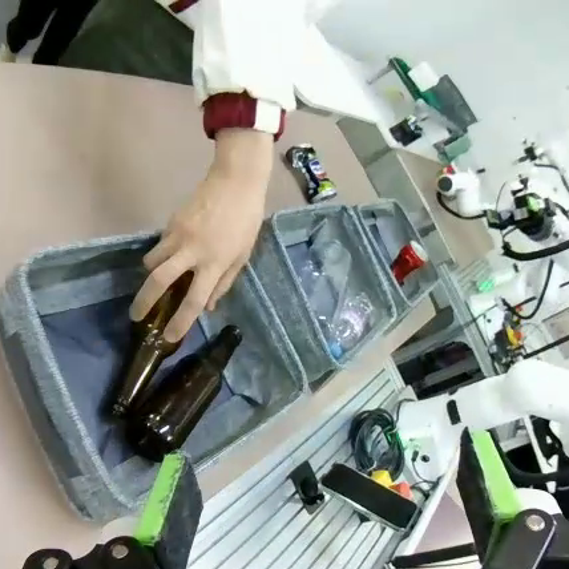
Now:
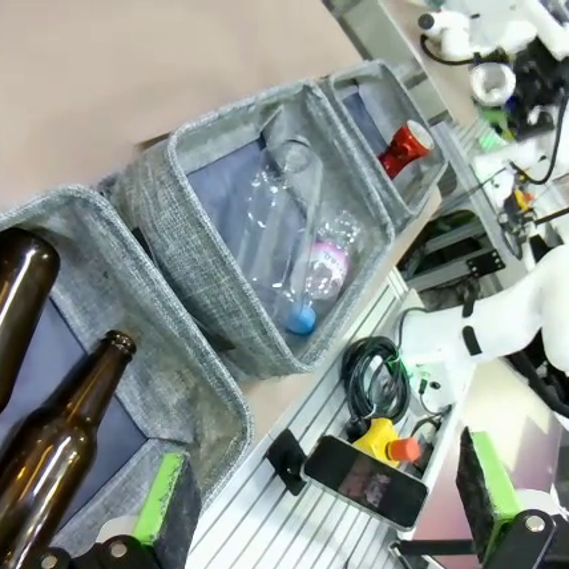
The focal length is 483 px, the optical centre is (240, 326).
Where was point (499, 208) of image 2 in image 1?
[490, 340]
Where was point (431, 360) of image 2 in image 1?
[422, 435]
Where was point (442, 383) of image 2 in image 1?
[431, 456]
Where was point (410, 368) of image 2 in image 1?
[404, 442]
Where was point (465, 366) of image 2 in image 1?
[450, 437]
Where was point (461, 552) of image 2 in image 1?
[445, 559]
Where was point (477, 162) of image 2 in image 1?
[472, 300]
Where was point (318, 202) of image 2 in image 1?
[345, 286]
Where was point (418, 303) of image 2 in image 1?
[412, 396]
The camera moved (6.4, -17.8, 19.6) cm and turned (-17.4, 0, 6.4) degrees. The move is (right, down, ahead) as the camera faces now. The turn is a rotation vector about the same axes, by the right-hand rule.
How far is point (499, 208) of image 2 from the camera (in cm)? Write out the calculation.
In image 1: (490, 340)
Lens distortion: too large to triangulate
Depth by eye ≈ 165.2 cm
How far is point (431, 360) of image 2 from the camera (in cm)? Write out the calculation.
In image 1: (422, 435)
Lens distortion: too large to triangulate
Depth by eye ≈ 84.0 cm
